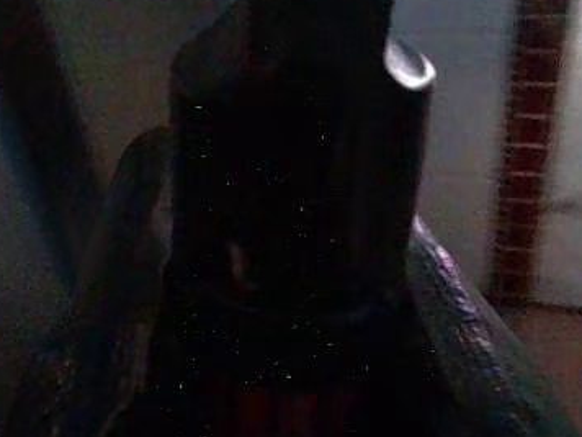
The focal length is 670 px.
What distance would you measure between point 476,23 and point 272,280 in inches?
37.10

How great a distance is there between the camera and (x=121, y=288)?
0.063 metres

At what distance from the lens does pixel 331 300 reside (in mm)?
63

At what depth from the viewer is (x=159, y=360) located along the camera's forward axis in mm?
61

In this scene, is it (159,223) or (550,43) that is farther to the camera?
(550,43)

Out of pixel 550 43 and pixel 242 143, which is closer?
pixel 242 143

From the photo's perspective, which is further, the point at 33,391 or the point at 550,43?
the point at 550,43

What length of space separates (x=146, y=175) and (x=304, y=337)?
28 millimetres

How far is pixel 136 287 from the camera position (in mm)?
64

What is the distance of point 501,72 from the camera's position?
3.166 feet

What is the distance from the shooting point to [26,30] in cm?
33.6

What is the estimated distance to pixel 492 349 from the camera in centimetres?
6.3

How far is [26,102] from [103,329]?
0.340 m

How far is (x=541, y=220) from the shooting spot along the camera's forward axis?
1.104 metres

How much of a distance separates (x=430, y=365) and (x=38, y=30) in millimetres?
329

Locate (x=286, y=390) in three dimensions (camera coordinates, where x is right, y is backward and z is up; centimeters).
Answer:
(-0.1, -6.6, -1.6)

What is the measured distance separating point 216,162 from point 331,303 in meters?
0.017

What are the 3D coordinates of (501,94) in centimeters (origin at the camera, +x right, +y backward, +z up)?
(29.7, -98.5, 17.9)

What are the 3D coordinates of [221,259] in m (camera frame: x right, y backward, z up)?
(-0.006, -0.062, -0.004)

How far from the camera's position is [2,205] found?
16.44 inches

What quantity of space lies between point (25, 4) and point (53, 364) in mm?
318
